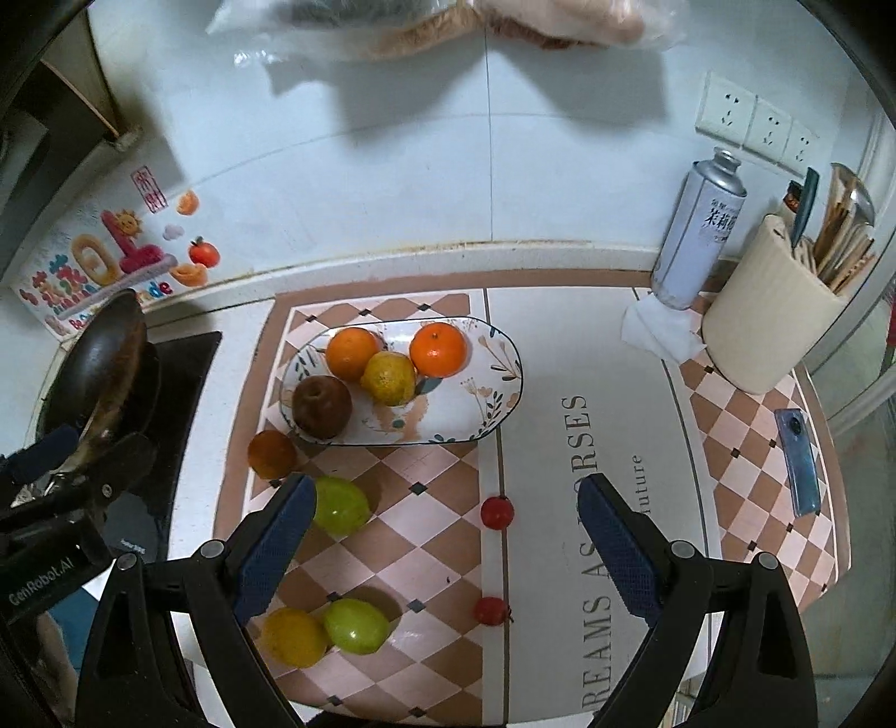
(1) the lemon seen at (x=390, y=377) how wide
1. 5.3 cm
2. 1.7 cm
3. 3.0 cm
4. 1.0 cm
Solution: 1
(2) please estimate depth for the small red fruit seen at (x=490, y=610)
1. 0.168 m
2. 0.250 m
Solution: 2
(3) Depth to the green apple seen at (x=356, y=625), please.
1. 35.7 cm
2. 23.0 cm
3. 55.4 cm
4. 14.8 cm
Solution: 2
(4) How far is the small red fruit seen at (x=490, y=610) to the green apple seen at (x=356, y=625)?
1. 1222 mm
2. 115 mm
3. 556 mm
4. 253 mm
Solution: 2
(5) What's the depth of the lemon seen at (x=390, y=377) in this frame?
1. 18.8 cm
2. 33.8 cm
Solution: 2
